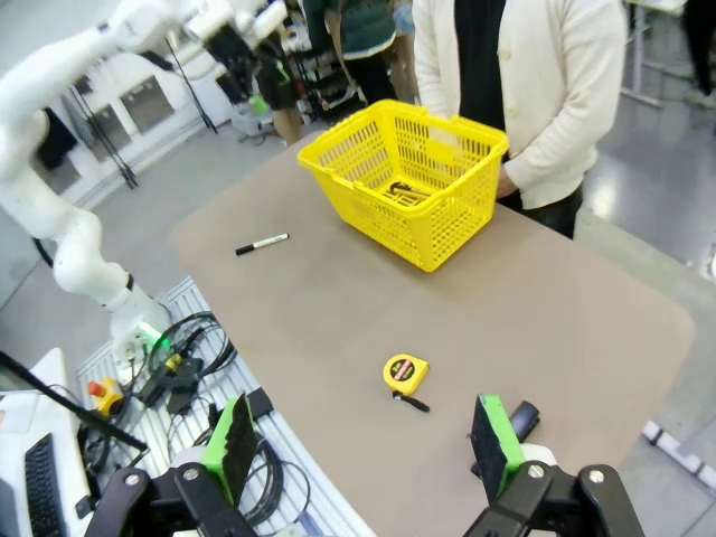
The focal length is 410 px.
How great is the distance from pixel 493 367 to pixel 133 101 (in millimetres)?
4382

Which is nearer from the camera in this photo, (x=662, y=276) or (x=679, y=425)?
(x=679, y=425)

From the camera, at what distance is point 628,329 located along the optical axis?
0.547m

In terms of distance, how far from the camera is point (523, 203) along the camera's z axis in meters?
0.884

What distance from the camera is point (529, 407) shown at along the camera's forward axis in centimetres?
47.9

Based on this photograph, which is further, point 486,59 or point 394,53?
point 394,53

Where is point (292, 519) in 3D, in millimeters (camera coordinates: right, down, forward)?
(-117, 440, 644)

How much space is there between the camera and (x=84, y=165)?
137.35 inches

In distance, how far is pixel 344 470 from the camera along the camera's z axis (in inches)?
21.50

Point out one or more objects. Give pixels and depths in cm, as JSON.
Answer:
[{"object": "tape measure", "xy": [405, 373], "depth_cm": 60.3}]

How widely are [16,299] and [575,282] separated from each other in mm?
4745

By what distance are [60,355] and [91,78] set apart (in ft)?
11.490

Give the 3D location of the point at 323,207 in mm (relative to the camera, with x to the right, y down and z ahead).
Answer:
(-80, -172, 969)

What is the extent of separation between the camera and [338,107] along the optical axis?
3294mm

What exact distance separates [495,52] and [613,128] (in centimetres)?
235.5

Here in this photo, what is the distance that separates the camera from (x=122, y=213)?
3.412 m

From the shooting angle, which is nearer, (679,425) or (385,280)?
(385,280)

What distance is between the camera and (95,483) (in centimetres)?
75.8
